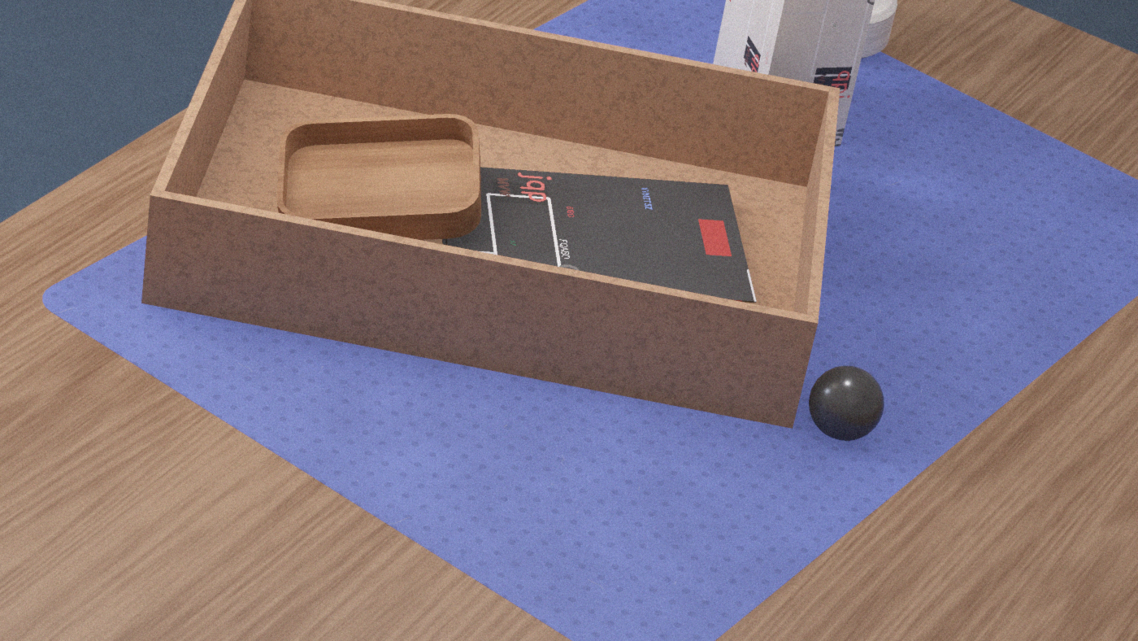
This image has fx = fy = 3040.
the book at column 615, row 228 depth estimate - 1.85 m
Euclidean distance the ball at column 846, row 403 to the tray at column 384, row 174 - 0.33 m
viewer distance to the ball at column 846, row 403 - 1.71 m
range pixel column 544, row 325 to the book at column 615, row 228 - 0.15 m
